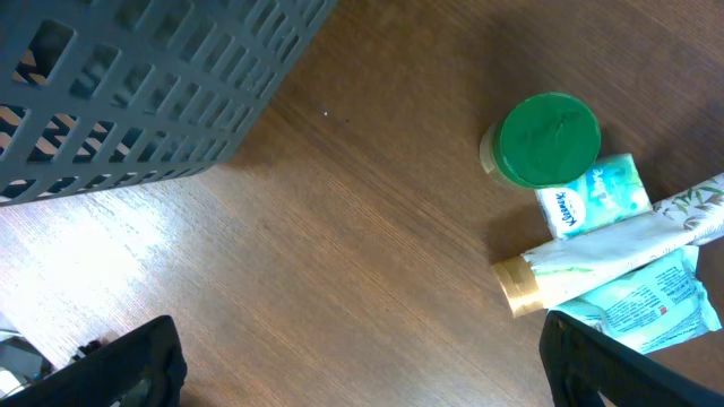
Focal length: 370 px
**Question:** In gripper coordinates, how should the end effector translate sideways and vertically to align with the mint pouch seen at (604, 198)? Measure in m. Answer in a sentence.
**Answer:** In the end effector's frame, pointing the fingers straight at the mint pouch seen at (604, 198) calls for a shift of 0.196 metres to the right and 0.054 metres down.

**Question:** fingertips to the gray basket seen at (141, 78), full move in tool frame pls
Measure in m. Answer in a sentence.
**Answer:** The TCP reaches the gray basket seen at (141, 78) after a tool-frame translation of 0.109 metres to the left, 0.049 metres up and 0.118 metres forward.

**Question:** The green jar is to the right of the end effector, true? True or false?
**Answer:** true

